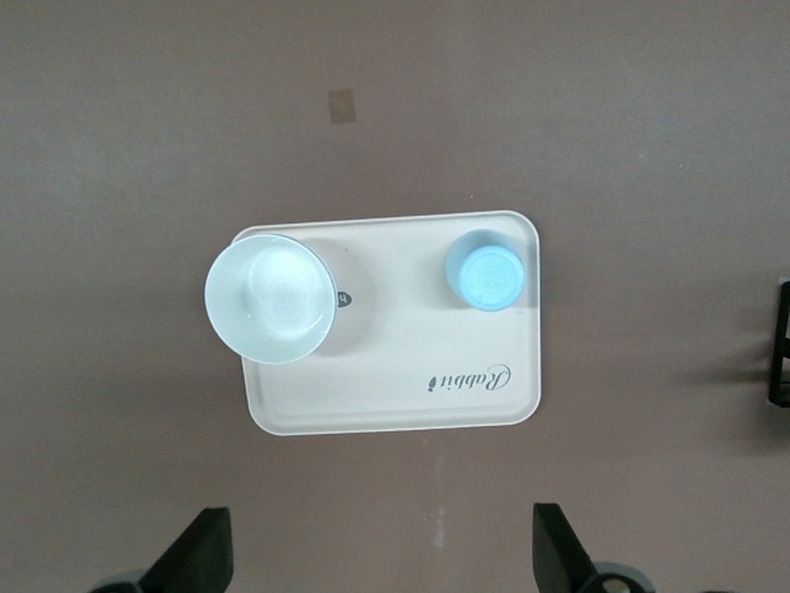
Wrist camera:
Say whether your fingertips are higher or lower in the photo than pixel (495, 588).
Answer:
higher
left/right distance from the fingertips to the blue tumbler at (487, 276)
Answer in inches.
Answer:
2.7 inches right
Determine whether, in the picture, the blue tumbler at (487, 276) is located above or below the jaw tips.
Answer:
above
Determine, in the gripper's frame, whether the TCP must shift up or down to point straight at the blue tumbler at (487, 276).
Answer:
up
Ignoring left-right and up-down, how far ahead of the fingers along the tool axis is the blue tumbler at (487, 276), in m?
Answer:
0.269 metres
